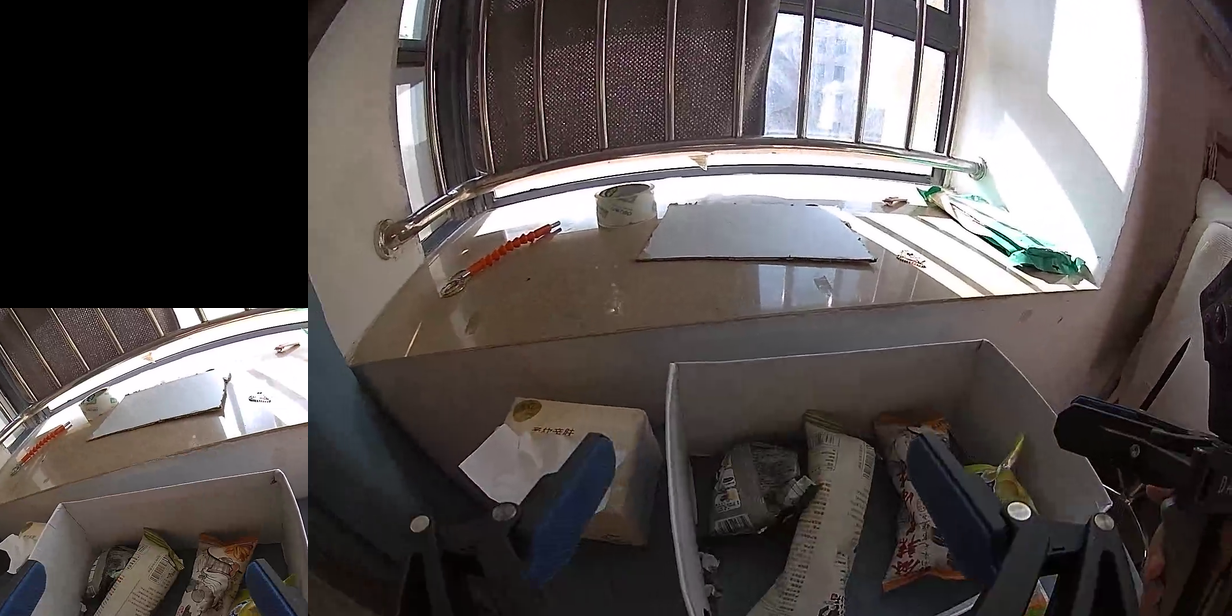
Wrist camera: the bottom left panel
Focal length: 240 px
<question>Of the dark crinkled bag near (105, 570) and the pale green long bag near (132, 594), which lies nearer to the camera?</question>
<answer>pale green long bag</answer>
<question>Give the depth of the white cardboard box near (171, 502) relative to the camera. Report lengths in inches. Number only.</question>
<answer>10.4</answer>
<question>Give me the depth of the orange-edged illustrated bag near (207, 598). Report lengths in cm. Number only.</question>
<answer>19.8</answer>
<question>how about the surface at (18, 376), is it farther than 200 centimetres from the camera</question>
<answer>no</answer>
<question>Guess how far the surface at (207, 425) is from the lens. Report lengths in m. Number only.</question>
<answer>0.330</answer>
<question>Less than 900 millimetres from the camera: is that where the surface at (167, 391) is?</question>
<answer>yes</answer>
